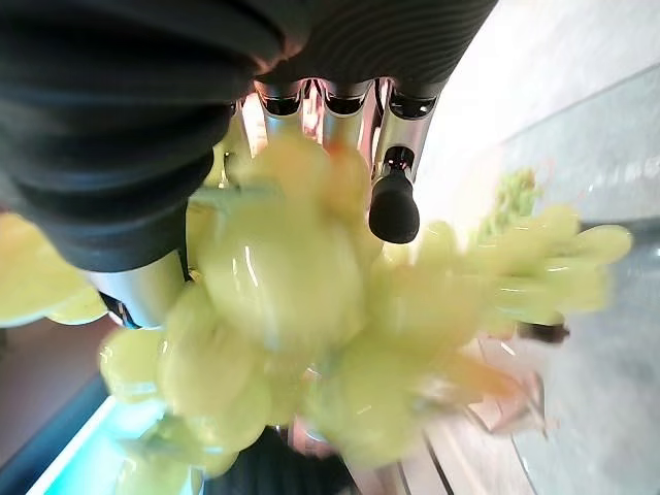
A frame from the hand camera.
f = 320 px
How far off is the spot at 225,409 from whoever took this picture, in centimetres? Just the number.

7.0

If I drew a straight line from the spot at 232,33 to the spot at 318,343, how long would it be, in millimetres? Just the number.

61

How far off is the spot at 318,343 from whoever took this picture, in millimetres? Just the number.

78

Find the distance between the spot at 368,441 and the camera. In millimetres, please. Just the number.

76

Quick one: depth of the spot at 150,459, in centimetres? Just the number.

7.1

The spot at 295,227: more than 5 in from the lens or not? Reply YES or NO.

NO.

